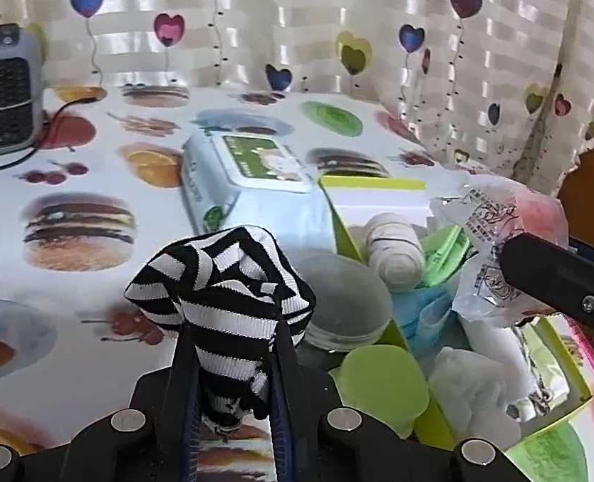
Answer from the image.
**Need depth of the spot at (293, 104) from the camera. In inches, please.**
24.2 in

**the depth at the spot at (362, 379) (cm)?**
21.7 cm

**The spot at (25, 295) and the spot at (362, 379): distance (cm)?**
22.9 cm

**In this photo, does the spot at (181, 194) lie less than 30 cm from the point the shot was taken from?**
no

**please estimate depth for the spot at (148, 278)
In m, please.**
0.129 m

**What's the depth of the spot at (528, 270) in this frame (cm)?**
13.3 cm

